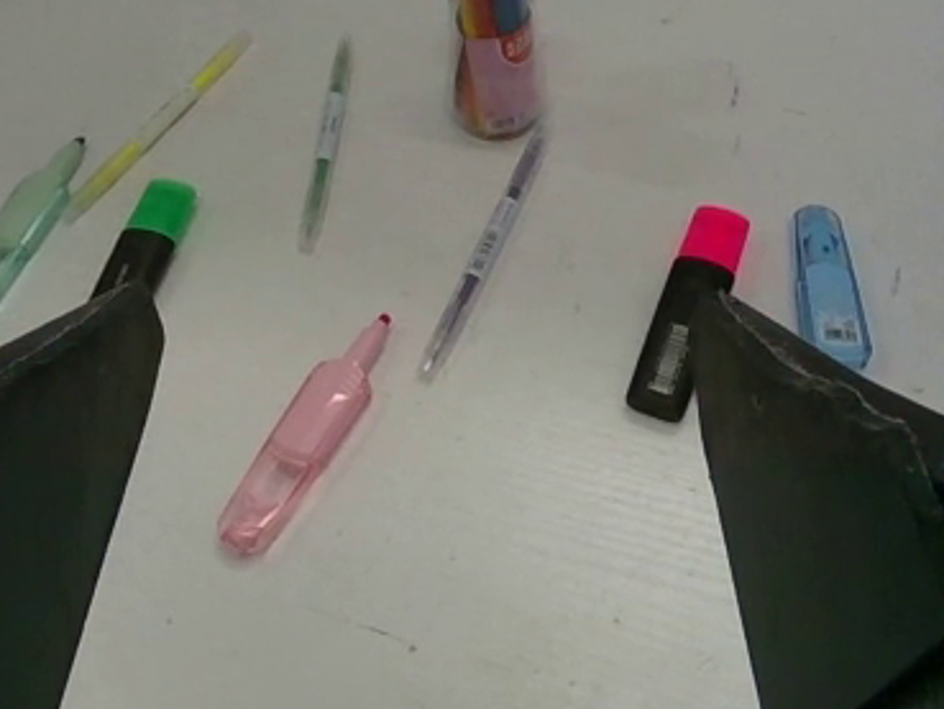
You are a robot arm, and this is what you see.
width across the pink marker near (336, 392) = 27 mm
the pink marker near (336, 392) measured length = 115 mm
distance from the yellow pen near (108, 175) to the pink marker near (336, 392) = 191 mm
